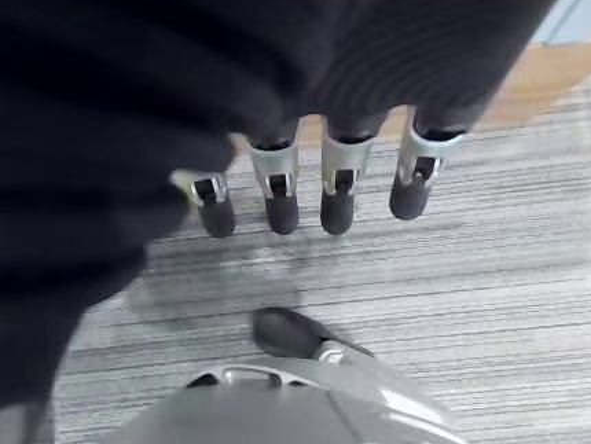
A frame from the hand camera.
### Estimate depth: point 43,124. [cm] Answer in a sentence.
Measured from the camera, point 43,124 is 5.1 centimeters away.

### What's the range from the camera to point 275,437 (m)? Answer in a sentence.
Relative to the camera, point 275,437 sits at a depth of 0.100 meters.

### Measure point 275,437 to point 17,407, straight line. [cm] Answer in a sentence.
The 3D distance between point 275,437 and point 17,407 comes to 5.8 centimeters.

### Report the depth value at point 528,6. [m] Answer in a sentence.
Point 528,6 appears at a camera distance of 0.086 meters.

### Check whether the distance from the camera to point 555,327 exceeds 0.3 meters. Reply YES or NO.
YES

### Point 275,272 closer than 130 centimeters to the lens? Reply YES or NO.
YES

